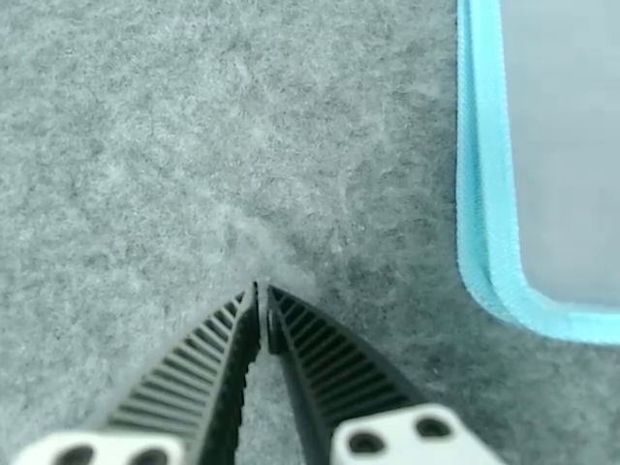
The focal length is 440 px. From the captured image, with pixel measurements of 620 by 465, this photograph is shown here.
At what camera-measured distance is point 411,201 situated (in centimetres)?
16.4

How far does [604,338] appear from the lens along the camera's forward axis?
0.436ft

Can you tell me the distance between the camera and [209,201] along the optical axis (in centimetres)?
16.9

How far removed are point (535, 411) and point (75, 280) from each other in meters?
0.165

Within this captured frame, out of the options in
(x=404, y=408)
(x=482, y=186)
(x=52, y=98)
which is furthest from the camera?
(x=52, y=98)

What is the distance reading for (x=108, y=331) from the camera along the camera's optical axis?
0.511 ft

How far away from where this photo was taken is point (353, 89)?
0.596 ft

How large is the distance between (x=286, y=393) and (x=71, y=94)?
15.6cm

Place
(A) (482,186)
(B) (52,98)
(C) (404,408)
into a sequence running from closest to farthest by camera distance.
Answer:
1. (C) (404,408)
2. (A) (482,186)
3. (B) (52,98)

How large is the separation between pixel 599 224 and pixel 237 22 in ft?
0.555

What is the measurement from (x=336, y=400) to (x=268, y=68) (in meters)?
0.147

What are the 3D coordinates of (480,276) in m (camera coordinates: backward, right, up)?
(-0.149, 0.059, -0.014)

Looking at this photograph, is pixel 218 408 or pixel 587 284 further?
pixel 587 284

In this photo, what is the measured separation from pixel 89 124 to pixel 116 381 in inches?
4.17

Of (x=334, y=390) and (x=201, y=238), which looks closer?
(x=334, y=390)

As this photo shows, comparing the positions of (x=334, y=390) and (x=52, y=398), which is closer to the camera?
(x=334, y=390)

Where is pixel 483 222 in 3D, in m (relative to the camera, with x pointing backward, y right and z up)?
(-0.148, 0.059, 0.004)

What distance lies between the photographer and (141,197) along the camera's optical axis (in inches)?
6.78

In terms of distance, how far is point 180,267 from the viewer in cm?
16.2

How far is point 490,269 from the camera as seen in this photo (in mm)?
141

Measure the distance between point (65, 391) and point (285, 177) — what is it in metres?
0.108

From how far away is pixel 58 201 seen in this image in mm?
174

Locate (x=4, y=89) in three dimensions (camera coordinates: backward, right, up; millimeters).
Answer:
(-194, -136, 64)
